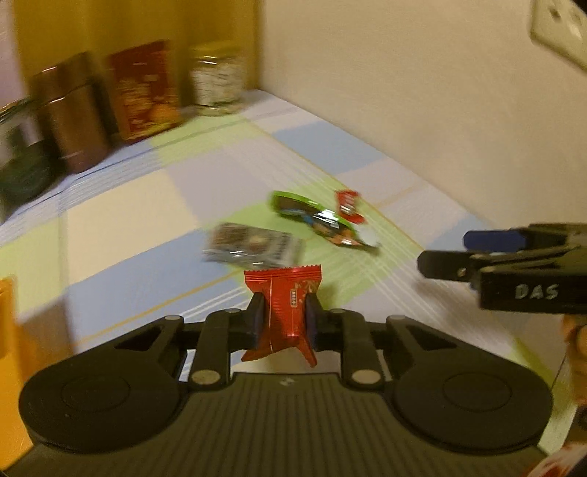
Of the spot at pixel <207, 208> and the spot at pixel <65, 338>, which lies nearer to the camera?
The spot at pixel <65, 338>.

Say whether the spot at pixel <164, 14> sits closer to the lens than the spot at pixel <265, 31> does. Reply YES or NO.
YES.

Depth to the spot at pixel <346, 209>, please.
28.3 cm.

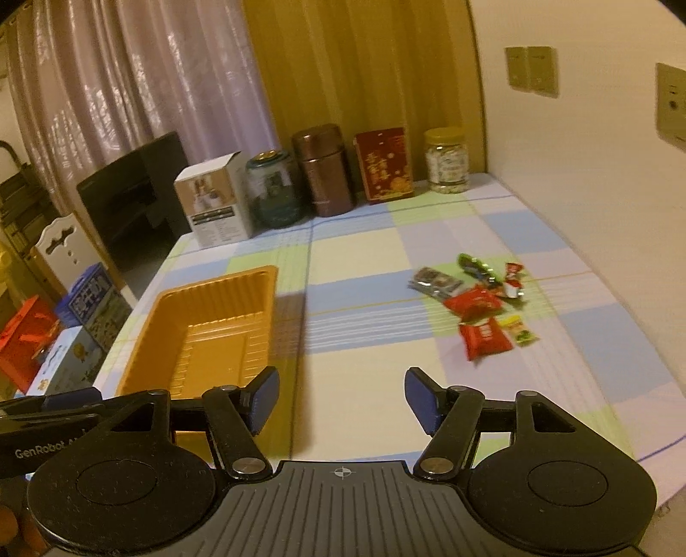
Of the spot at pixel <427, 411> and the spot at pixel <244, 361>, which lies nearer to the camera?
The spot at pixel <427, 411>.

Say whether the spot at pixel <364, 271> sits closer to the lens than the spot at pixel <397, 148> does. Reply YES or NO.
YES.

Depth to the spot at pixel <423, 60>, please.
56.5 cm.

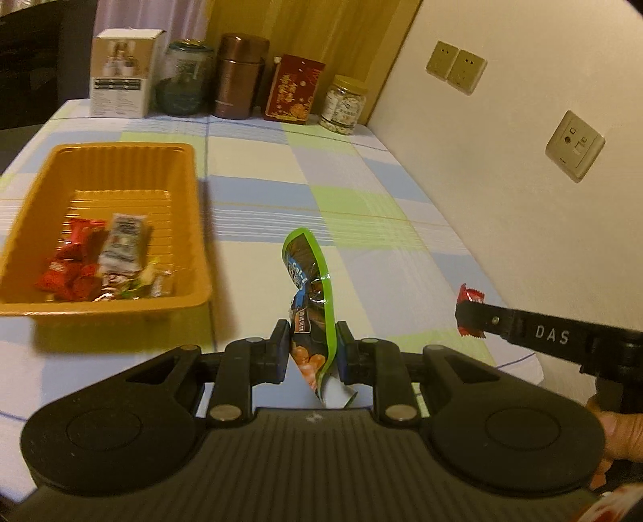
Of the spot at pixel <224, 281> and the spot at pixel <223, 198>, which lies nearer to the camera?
The spot at pixel <224, 281>.

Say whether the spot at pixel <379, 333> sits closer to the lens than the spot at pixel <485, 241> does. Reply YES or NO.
YES.

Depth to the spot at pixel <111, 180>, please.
34.0 cm.

